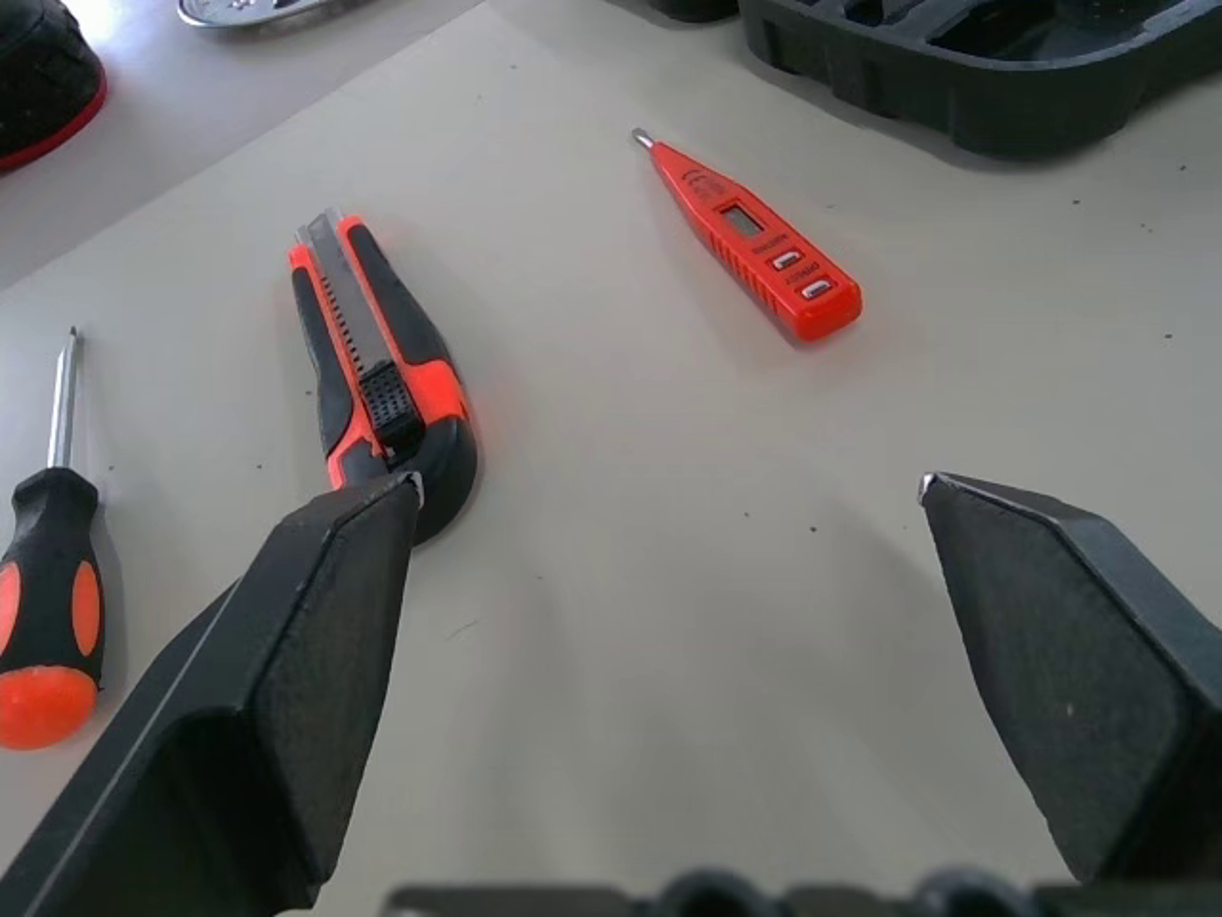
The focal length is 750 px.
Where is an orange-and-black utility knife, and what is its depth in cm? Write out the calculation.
Location: (392, 402)
Opposite edges: (317, 386), (452, 359)
Span in the image = sqrt((452 - 317)^2 + (386 - 359)^2) = 138 px
Actual span ≈ 3.3 cm
Depth = focal length * actual span / span in the image = 750 * 3.3 / 138 = 17.9 cm
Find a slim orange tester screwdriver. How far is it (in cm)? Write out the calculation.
Location: (760, 249)
Opposite edges: (716, 253), (765, 204)
Span in the image = sqrt((765 - 716)^2 + (253 - 204)^2) = 69 px
Actual span ≈ 1.6 cm
Depth = focal length * actual span / span in the image = 750 * 1.6 / 69 = 17.4 cm
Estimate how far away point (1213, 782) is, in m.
0.057
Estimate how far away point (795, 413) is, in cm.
15.0
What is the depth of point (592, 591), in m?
0.140
